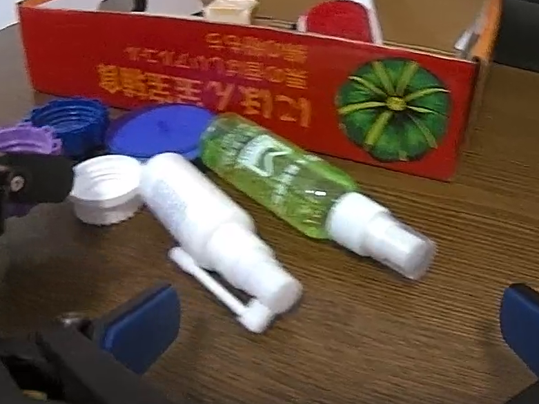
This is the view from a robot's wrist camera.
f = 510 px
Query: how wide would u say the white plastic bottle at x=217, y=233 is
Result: In reality, the white plastic bottle at x=217, y=233 is 2.8 cm wide.
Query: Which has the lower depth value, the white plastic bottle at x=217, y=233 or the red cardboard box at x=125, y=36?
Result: Of the white plastic bottle at x=217, y=233 and the red cardboard box at x=125, y=36, the camera is closer to the white plastic bottle.
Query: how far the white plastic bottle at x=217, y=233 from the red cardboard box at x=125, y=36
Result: The estimated distance from the red cardboard box at x=125, y=36 to the white plastic bottle at x=217, y=233 is 17.3 cm.
